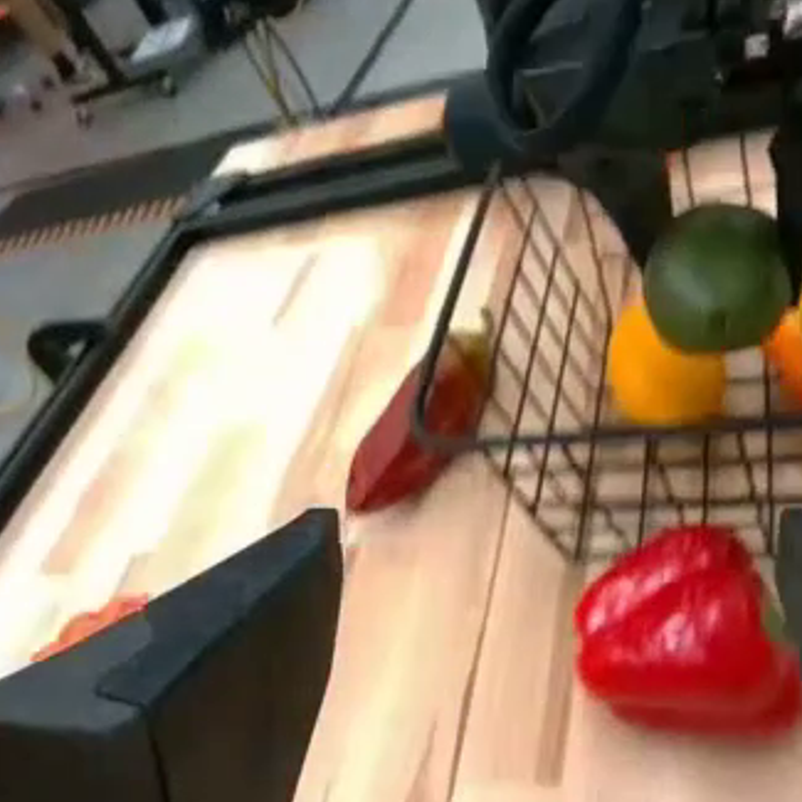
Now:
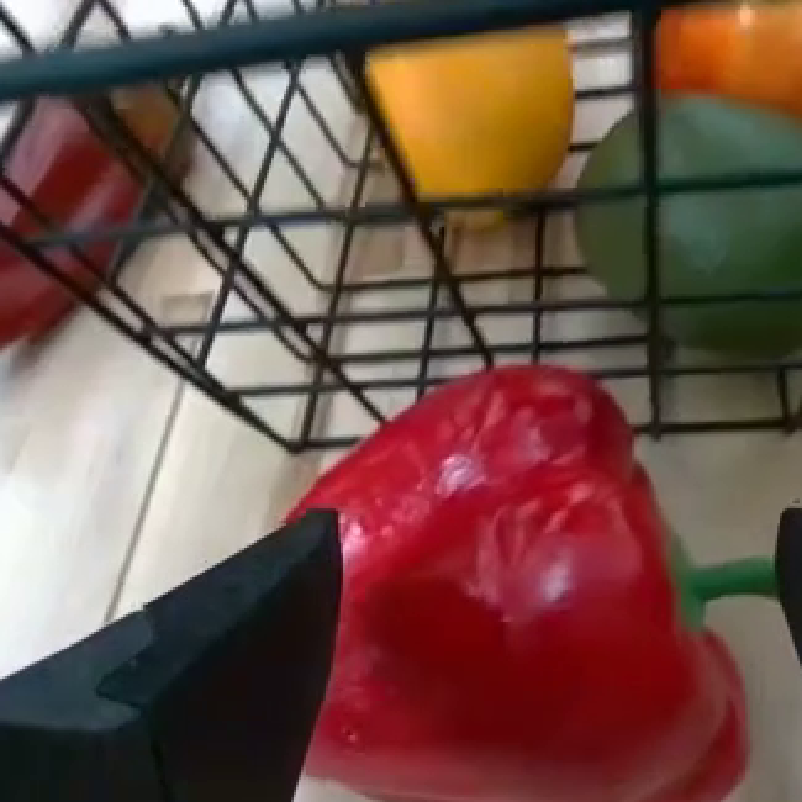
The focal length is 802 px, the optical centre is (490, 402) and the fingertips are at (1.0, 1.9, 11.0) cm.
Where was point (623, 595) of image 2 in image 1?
[744, 621]
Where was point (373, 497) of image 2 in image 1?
[624, 584]
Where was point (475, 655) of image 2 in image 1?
[672, 650]
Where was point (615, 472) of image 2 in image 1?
[743, 571]
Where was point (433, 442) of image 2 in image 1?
[653, 560]
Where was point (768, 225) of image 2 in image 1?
out of view
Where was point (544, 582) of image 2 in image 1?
[706, 616]
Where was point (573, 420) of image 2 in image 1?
[722, 549]
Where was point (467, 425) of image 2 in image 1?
[670, 552]
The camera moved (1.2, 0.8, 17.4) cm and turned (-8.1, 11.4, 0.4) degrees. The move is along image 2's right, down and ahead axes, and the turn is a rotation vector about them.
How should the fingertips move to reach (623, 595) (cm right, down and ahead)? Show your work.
Same point in image 1: (744, 621)
Lens distortion: small
With the camera's turn undone = (744, 621) rotated by (8.1, -11.4, -0.4) degrees = (573, 495)
Shift in y = 495 − 595 = -100 px
Pixels from centre = 495 − 402 = 93 px
Depth = (focal length × move down − pixels from centre × move ahead) / shift = (802 × 0.8 − 93 × 17.4) / (-100) = (641.6 − 1618.2) / (-100) = -976.6 / (-100) = 9.8 cm
Right of the camera = (x − centre x) × depth / focal length = (623 − 490) × 9.8 / 802 = 1.6 cm
Down from the camera = (y − centre y) × depth / focal length = (595 − 402) × 9.8 / 802 = 2.4 cm
From the fingertips = (right, down, depth) − fingertips = (1.6, 2.4, 9.8) − (1.0, 1.9, 11.0) = (0.6, 0.5, -1.2) cm
Is that point where the fingertips would close? yes
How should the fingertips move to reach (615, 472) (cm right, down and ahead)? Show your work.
Same point in image 1: (743, 571)
Lens distortion: small
With the camera's turn undone = (743, 571) rotated by (8.1, -11.4, -0.4) degrees = (573, 449)
Shift in x = 573 − 615 = -42 px
Pixels from centre = 573 − 490 = 83 px
Depth = (focal length × move right − pixels from centre × move ahead) / shift = (802 × 1.2 − 83 × 17.4) / (-42) = (962.4 − 1444.2) / (-42) = -481.8 / (-42) = 11.5 cm
Right of the camera = (x − centre x) × depth / focal length = (615 − 490) × 11.5 / 802 = 1.8 cm
Down from the camera = (y − centre y) × depth / focal length = (472 − 402) × 11.5 / 802 = 1.0 cm
From the fingertips = (right, down, depth) − fingertips = (1.8, 1.0, 11.5) − (1.0, 1.9, 11.0) = (0.8, -0.9, 0.5) cm
Is that point where the fingertips would close? maybe
